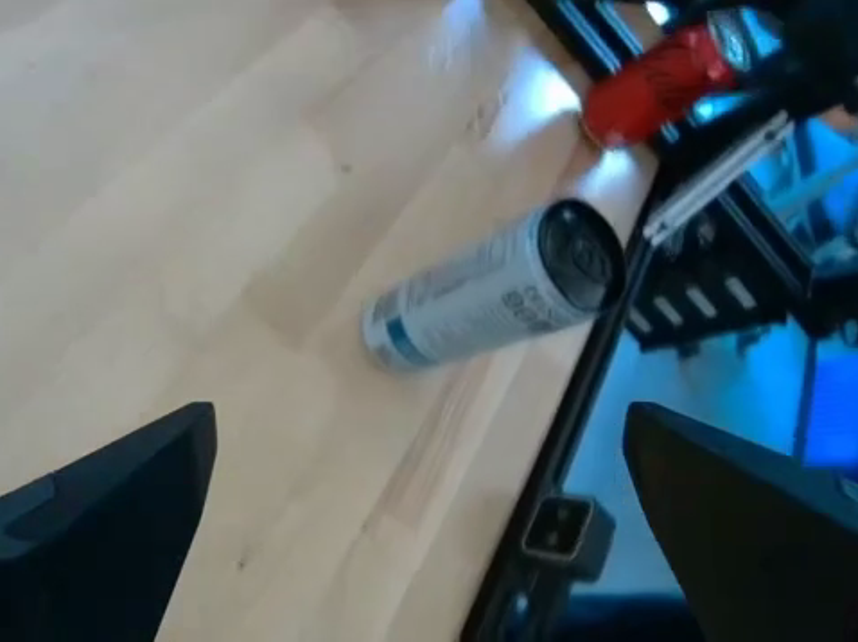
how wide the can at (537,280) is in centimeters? approximately 4.9 centimetres
